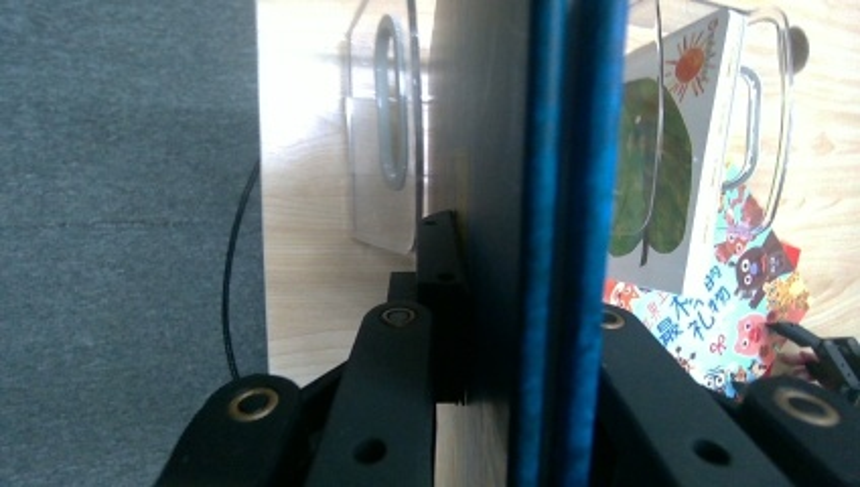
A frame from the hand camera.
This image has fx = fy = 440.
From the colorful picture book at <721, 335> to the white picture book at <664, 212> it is 9 inches.
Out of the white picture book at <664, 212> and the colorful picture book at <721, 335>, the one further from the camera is the colorful picture book.
